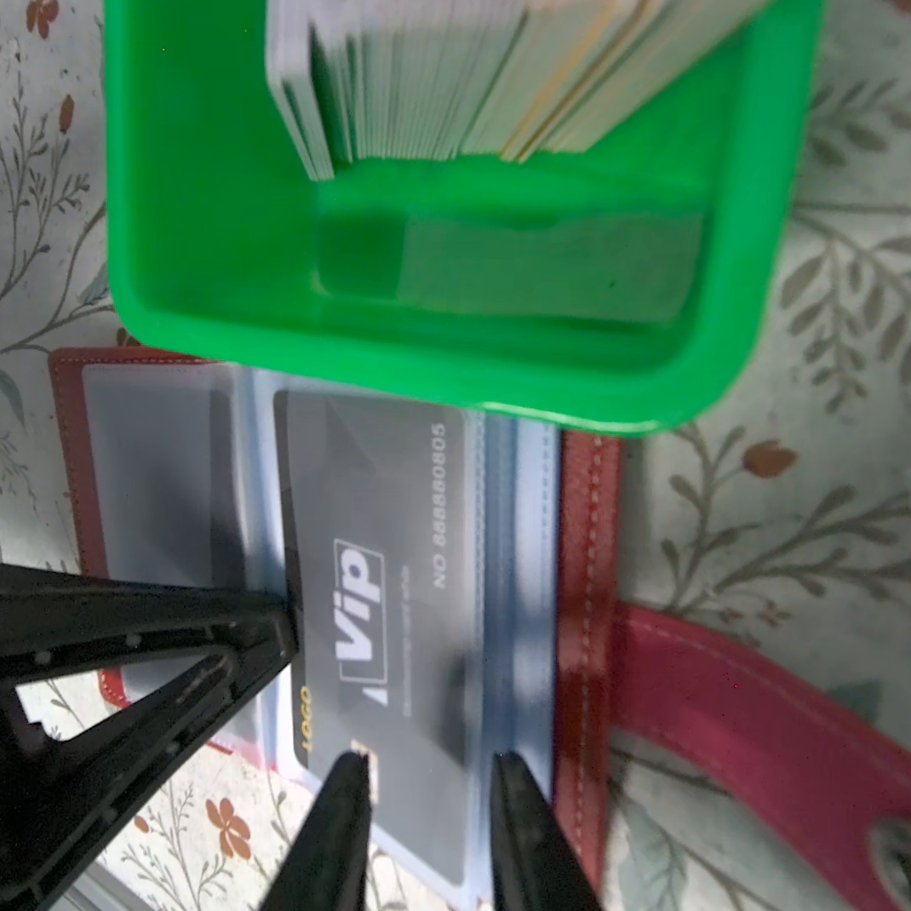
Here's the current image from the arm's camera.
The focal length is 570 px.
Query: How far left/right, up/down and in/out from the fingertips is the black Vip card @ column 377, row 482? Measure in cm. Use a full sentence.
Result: For the tool tip to get to the black Vip card @ column 377, row 482, move it 0.9 cm to the left, 3.4 cm up and 3.5 cm forward.
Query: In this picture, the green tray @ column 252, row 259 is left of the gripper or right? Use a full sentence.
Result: To bring the tool in line with the green tray, nudge it left.
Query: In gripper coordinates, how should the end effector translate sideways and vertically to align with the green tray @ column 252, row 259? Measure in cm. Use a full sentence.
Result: It's 3.3 cm to the left and 7.0 cm up in the gripper's frame.
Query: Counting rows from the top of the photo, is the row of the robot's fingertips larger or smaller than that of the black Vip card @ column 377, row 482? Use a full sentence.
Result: The row number is larger for the robot's fingertips.
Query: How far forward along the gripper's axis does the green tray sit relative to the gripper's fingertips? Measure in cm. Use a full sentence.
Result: In the pointing direction, the distance still to close between the jaws and the green tray is 5.2 cm.
